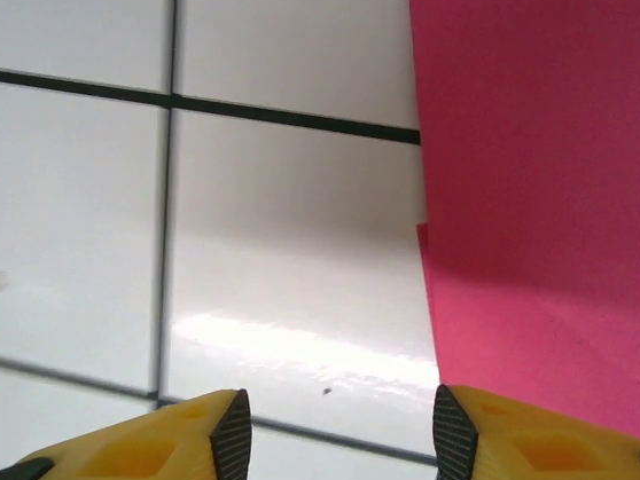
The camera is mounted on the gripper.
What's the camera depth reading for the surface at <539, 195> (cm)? 12.0
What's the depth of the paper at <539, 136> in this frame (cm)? 11.6
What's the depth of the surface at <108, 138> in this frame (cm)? 13.8
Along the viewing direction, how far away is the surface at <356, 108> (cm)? 12.3
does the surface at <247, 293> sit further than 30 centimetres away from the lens No
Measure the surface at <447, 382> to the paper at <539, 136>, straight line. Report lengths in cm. 7.6
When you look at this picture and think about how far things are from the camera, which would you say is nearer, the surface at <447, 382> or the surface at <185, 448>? surface at <185, 448>
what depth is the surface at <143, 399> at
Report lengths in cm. 15.9
